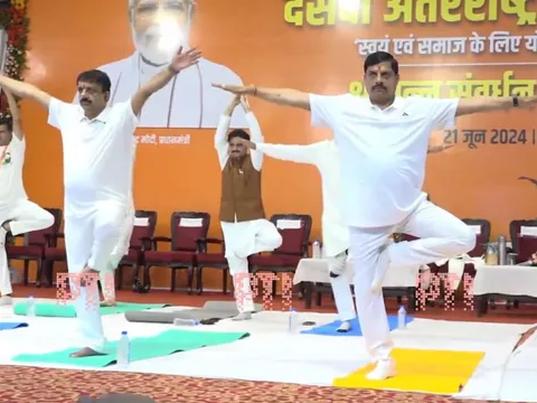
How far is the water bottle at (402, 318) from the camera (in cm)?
730.9
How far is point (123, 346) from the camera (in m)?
4.758
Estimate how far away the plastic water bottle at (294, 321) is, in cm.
685.2
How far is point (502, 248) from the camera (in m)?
9.055
